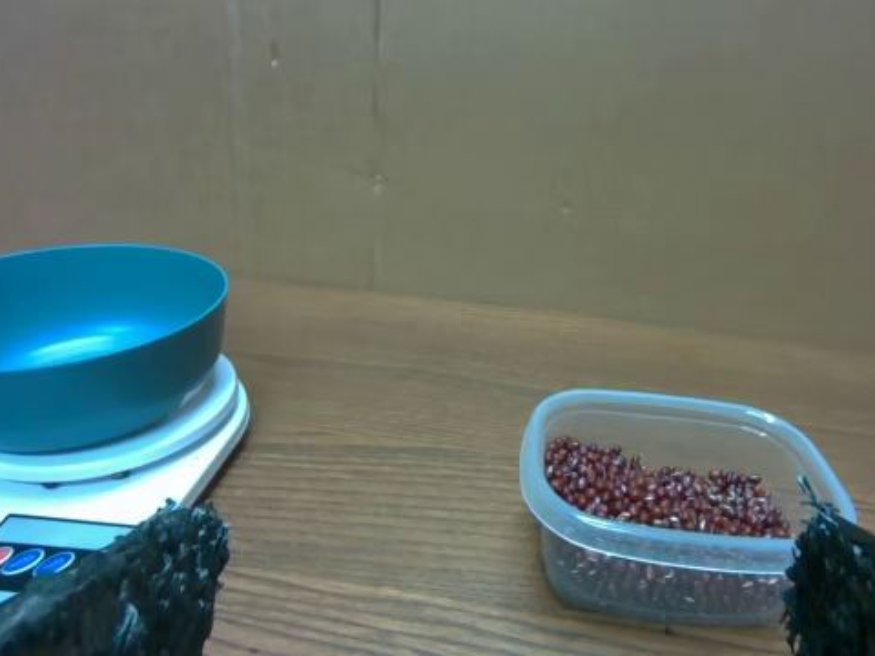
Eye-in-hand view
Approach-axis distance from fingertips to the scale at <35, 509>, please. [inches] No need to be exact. 6
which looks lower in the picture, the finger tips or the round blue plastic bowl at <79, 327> the finger tips
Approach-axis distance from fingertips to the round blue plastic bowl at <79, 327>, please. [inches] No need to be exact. 11
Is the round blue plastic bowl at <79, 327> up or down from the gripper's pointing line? down
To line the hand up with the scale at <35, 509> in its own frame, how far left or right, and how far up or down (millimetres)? 242 left, 136 down
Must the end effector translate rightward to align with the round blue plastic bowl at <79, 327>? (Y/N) N
